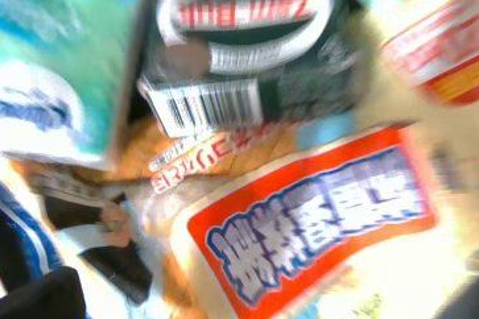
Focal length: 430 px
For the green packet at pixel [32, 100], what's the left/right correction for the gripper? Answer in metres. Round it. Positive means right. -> -0.09
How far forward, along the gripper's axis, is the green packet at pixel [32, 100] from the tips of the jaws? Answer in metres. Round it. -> 0.07
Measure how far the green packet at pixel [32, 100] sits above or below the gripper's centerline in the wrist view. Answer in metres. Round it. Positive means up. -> 0.02
